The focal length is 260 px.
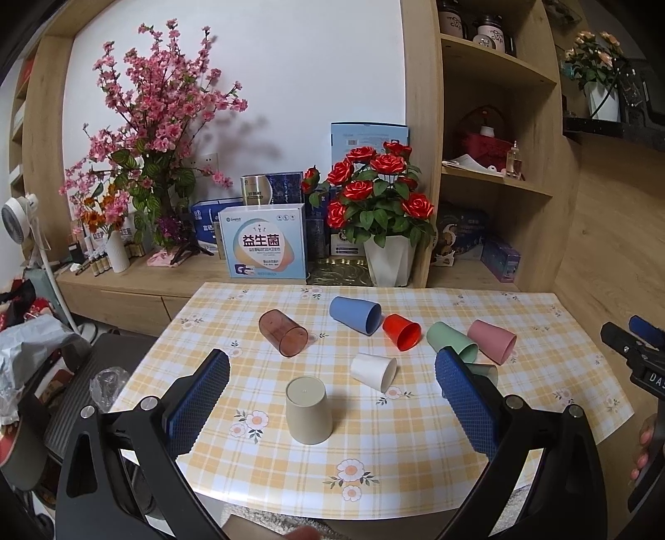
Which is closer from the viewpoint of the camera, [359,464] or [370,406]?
[359,464]

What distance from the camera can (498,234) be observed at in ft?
2.933

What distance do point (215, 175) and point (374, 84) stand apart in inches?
27.24

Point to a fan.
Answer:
(19, 218)

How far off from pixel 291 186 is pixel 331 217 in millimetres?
249

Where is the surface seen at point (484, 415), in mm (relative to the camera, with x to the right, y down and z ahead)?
(53, 48, 66)

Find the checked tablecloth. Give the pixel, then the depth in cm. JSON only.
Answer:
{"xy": [374, 449], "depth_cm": 31.8}

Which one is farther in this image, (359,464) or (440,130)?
(440,130)

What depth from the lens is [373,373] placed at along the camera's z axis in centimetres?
39.7

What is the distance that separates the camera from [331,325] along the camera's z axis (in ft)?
1.926

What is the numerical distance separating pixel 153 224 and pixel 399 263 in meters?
1.010

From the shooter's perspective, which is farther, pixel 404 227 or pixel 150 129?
pixel 150 129

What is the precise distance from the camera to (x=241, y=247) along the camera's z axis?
2.593 feet

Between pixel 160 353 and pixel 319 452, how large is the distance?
0.418 m

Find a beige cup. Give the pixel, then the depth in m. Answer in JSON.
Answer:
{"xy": [309, 410], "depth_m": 0.290}

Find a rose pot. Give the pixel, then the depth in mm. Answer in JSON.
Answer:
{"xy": [385, 207], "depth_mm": 571}

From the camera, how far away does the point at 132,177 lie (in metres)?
0.728

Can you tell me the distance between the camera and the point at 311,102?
2.638ft

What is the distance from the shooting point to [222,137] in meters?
0.884

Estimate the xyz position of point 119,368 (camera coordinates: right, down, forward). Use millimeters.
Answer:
(-648, 282, 544)

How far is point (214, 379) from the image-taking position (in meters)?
0.096
